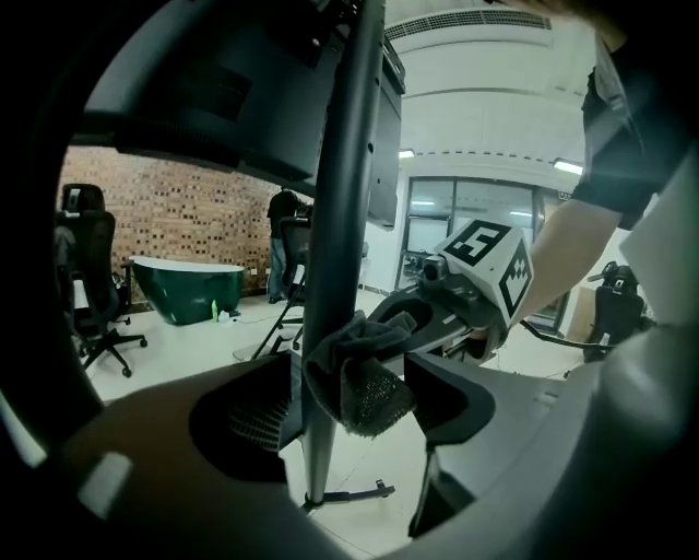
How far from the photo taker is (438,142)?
2.177 m

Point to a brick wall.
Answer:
[165, 209]

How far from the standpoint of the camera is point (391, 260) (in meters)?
3.516

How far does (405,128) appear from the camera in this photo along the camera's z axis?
199.8cm

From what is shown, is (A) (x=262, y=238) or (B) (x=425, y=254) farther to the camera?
(B) (x=425, y=254)

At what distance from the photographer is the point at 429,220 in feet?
10.343

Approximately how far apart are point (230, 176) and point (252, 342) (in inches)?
83.54

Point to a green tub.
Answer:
(187, 288)

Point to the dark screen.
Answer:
[220, 89]

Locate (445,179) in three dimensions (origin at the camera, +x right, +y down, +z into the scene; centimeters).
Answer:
(199.9, -201.5, 289.8)

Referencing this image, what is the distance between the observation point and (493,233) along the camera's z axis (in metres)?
0.123

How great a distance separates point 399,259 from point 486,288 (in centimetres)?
351.1

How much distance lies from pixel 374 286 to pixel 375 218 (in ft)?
11.165

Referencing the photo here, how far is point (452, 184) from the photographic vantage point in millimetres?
2837

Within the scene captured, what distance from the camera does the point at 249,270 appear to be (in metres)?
2.303

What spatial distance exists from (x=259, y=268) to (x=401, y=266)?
2.834 metres

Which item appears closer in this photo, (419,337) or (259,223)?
(419,337)

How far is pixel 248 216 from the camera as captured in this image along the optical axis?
212.5 centimetres

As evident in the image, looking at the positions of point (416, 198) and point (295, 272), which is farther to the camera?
point (416, 198)

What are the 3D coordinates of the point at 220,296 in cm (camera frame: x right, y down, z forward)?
(-141.5, 23.0, 152.9)
